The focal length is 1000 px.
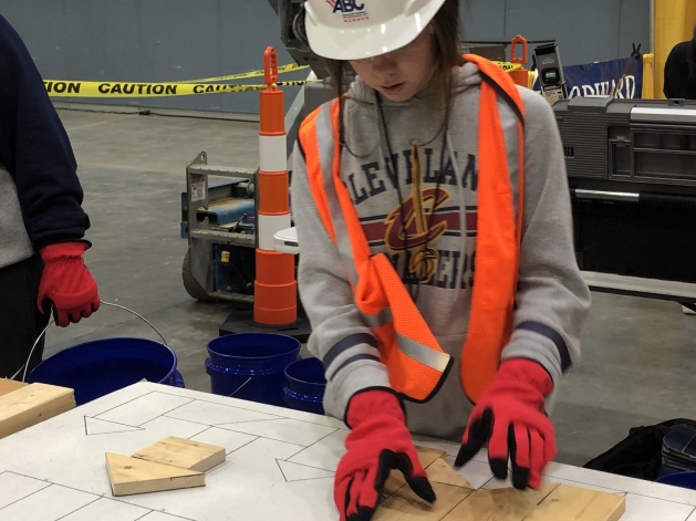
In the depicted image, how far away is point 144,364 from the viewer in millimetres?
2599

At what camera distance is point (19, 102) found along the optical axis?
7.60 feet

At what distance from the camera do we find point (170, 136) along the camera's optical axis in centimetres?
1077

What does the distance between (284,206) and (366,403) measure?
113 inches

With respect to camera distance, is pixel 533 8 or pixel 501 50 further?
pixel 533 8

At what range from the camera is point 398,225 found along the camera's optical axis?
170 cm

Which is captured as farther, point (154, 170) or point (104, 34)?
point (104, 34)

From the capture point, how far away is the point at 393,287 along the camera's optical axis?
163 cm

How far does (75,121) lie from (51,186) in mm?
10246

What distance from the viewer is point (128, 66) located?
12.3 m

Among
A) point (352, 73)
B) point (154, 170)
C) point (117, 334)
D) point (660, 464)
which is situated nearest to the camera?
point (352, 73)

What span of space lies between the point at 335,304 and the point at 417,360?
0.17 metres

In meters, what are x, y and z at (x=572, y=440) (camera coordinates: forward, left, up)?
(3.67, -0.82, -0.66)

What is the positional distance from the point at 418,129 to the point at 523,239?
26 cm

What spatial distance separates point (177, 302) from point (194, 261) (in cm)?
35

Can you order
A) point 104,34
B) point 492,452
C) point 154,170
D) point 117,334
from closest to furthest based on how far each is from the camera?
point 492,452 < point 117,334 < point 154,170 < point 104,34

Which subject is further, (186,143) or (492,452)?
(186,143)

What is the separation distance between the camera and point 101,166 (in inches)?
365

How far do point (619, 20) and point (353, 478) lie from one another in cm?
859

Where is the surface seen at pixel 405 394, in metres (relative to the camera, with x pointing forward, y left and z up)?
(1.67, -0.10, -0.22)

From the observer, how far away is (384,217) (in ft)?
5.58

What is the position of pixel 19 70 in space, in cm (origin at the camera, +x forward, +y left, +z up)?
(230, 76, 44)

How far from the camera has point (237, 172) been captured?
5.20 m
